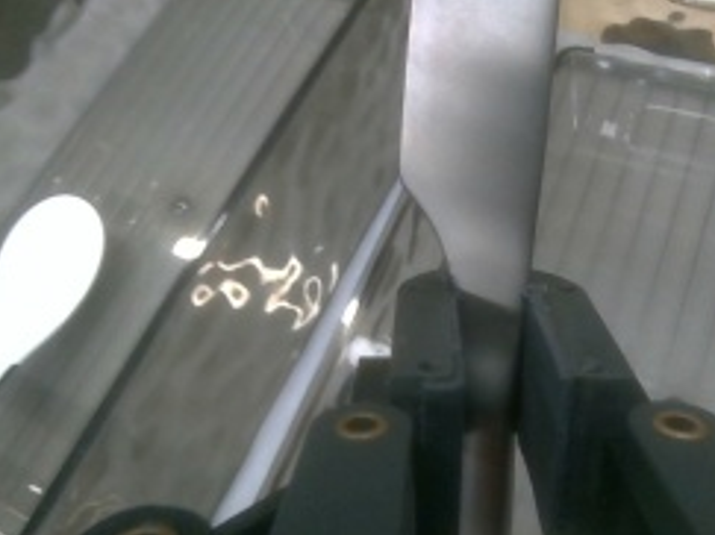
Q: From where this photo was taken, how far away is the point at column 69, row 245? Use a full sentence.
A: From the lens, the point at column 69, row 245 is about 0.245 meters away.
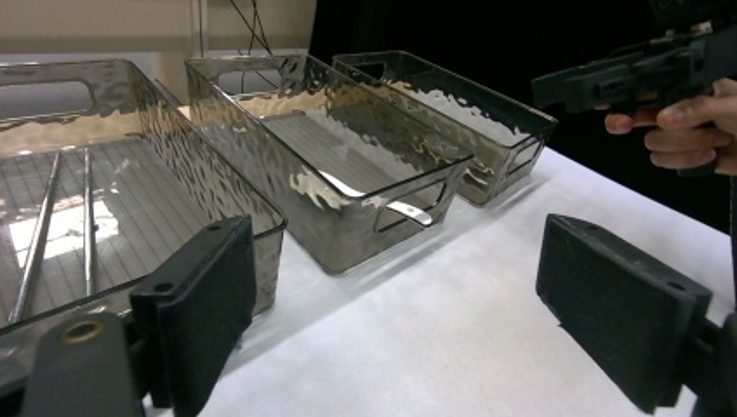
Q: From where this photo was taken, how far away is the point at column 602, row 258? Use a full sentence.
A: From the lens, the point at column 602, row 258 is about 0.074 meters away.
